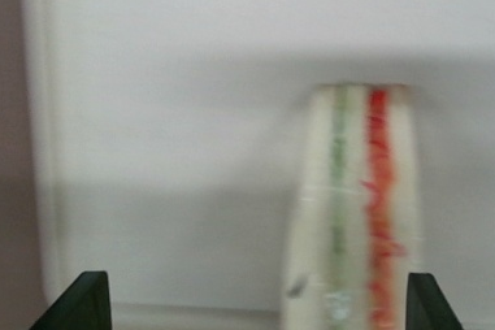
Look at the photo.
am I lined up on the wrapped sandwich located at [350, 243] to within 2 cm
No.
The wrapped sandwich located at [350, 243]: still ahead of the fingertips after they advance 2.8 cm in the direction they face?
Yes.
